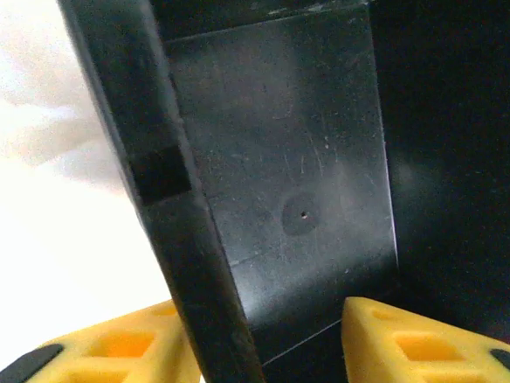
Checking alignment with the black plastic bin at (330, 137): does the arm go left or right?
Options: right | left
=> right
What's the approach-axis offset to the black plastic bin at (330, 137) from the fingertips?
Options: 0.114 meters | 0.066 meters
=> 0.066 meters
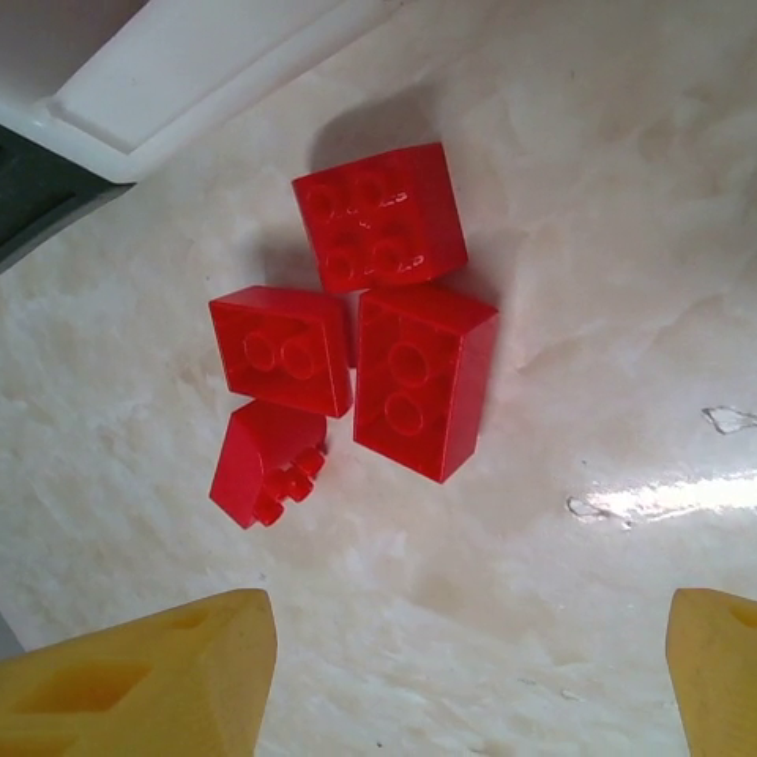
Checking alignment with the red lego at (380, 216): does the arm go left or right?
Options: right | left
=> left
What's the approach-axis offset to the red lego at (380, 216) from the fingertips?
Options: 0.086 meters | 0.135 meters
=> 0.086 meters
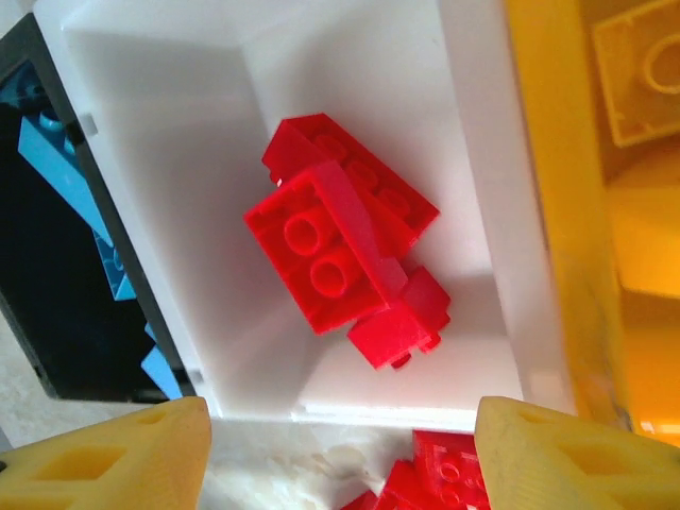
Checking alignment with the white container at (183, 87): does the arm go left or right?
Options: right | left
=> left
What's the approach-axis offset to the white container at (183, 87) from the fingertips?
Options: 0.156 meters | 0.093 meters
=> 0.093 meters
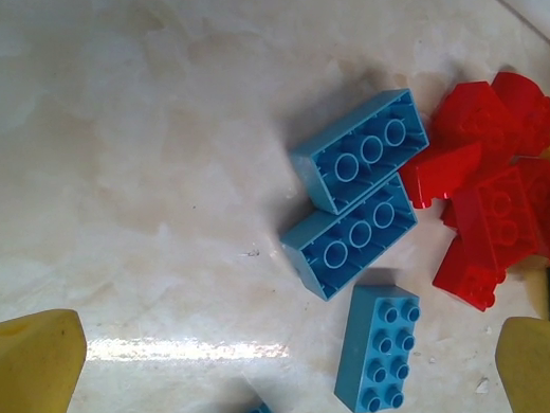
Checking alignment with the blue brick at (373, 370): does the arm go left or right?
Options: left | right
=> right
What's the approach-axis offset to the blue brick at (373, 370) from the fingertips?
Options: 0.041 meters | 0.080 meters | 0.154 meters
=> 0.080 meters
